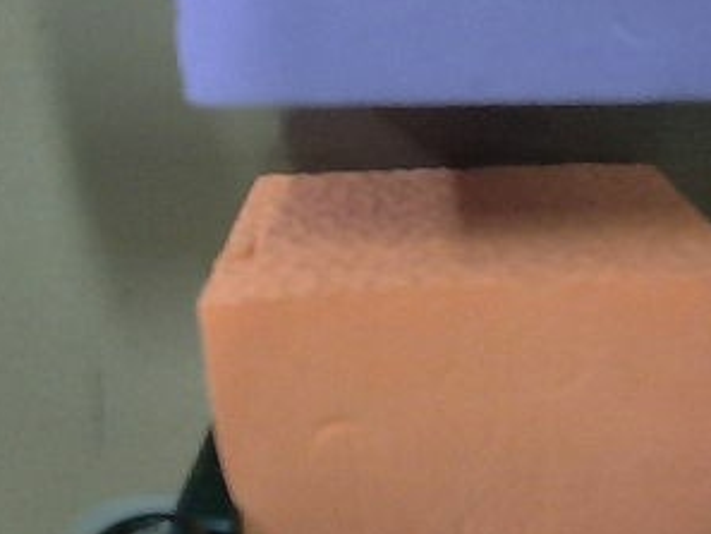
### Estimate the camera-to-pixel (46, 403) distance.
about 18.6 cm

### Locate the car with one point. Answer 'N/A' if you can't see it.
N/A

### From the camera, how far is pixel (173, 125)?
about 17.0 cm

